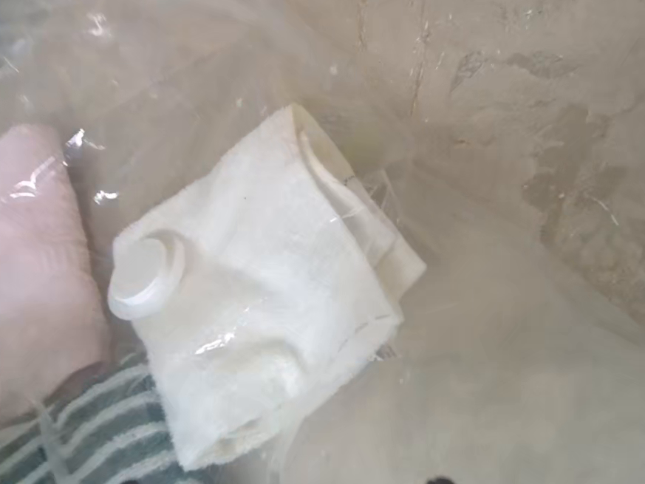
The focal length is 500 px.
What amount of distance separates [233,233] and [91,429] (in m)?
0.129

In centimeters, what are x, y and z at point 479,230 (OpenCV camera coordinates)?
(8.4, -0.6, 28.0)

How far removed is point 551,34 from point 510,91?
39 millimetres

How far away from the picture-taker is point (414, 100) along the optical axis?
0.311 meters

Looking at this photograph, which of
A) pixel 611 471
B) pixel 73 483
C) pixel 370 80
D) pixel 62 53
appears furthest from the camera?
pixel 62 53

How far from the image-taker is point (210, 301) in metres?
0.276

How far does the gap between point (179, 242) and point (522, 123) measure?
208 mm

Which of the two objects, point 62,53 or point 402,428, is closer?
point 402,428

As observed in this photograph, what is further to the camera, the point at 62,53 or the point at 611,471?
the point at 62,53

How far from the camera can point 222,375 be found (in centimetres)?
25.6

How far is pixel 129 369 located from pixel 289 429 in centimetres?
10.0

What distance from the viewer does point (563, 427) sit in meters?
0.247

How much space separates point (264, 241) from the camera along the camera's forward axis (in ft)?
0.910

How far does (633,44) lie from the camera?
0.280m

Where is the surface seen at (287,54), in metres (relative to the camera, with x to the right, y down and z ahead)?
(-0.026, -0.125, 0.349)

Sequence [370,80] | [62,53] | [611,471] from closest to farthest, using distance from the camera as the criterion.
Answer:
[611,471]
[370,80]
[62,53]

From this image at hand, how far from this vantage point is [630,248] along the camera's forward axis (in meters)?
0.257

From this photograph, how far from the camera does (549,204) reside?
273mm

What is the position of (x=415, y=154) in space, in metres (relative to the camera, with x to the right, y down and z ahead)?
(0.054, -0.049, 0.301)

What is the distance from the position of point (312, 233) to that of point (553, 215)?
12.5cm

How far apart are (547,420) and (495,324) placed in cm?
4.7

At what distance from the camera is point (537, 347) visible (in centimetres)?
25.8

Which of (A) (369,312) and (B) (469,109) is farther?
(B) (469,109)
